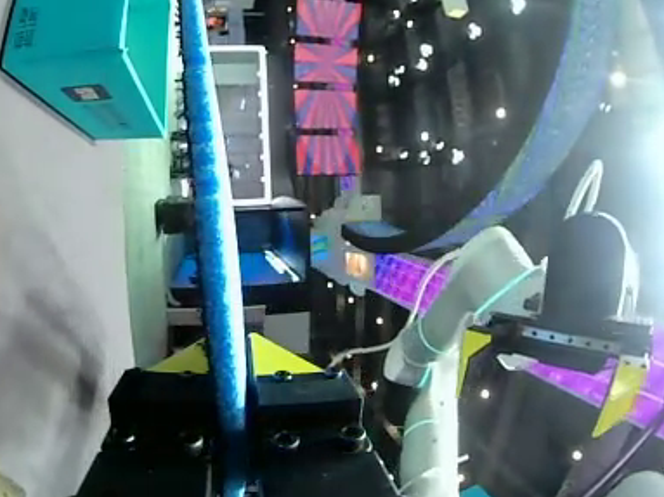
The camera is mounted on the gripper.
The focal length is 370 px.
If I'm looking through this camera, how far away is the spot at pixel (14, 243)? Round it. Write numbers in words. Twenty-nine centimetres.
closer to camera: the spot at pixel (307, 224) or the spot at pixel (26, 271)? The spot at pixel (26, 271).
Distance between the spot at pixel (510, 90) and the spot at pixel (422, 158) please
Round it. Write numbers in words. Two hundred sixteen centimetres.
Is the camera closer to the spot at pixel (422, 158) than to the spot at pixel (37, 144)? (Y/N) N.
